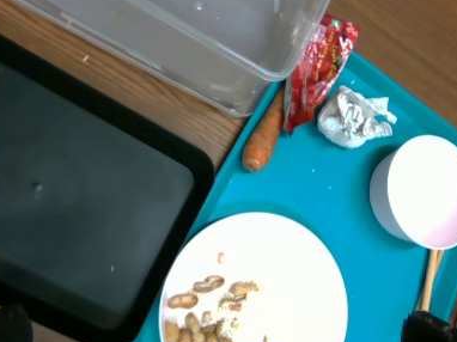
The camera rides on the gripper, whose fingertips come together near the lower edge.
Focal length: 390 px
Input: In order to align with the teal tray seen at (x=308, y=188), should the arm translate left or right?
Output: Right
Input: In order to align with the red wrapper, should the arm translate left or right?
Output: Right
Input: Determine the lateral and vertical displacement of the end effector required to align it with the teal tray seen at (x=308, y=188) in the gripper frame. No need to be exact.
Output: Right 96 millimeters, down 110 millimeters
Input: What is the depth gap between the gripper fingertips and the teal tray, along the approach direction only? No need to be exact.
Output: 301 millimeters
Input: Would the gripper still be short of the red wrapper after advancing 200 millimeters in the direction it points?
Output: Yes
